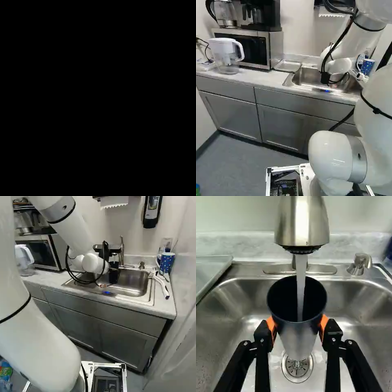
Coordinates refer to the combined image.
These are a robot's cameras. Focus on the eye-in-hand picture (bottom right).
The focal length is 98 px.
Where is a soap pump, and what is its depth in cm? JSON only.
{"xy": [359, 263], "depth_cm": 31.1}
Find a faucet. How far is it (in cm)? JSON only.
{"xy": [302, 224], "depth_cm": 7.8}
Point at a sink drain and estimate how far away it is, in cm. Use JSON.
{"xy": [297, 368], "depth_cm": 34.5}
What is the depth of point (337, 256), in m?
0.39
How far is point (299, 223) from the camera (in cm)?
7.8
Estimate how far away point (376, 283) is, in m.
0.30
